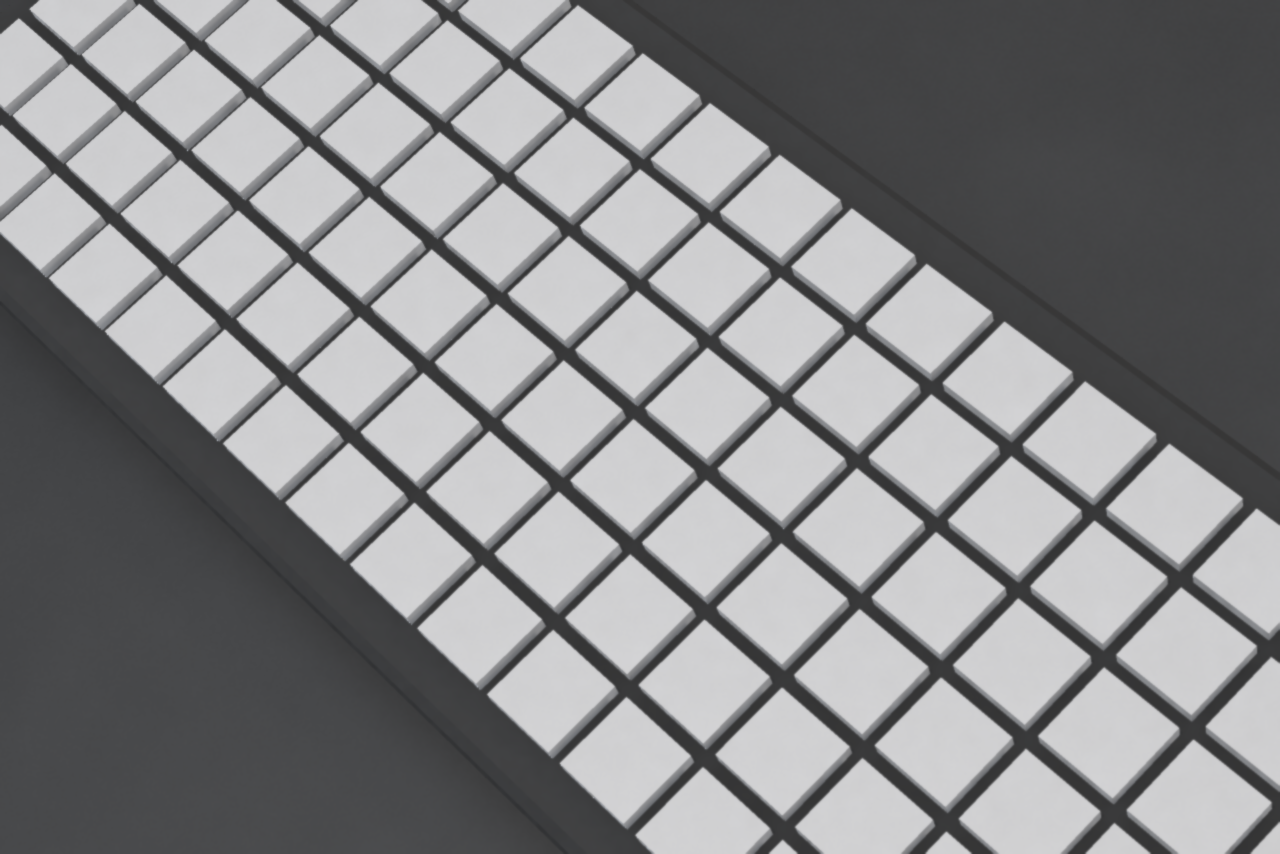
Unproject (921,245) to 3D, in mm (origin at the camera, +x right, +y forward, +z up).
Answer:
(52, 481, 33)

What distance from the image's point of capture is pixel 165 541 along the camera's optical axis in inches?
19.81

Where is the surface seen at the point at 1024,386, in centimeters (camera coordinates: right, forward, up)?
(6.7, 46.0, 0.7)

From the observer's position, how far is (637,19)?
1.703 feet

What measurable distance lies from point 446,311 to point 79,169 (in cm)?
8.9

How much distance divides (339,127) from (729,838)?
170 millimetres

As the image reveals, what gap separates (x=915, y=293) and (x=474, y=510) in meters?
0.09

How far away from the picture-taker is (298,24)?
53.3 centimetres

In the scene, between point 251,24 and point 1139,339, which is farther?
point 251,24

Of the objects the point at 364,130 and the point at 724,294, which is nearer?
the point at 724,294

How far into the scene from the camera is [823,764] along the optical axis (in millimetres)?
435

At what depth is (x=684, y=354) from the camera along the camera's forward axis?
1.572 ft

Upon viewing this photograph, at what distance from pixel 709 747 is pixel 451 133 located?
5.57 inches

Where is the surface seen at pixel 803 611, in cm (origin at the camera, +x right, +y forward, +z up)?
(2.8, 44.9, -3.2)

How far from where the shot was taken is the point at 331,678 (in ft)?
1.58

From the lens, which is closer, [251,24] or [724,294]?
[724,294]

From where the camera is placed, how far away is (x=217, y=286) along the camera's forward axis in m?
0.51

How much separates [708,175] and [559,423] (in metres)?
0.06

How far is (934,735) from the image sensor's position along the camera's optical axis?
43.4 centimetres

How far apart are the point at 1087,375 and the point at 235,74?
188mm

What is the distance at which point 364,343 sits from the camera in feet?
1.62
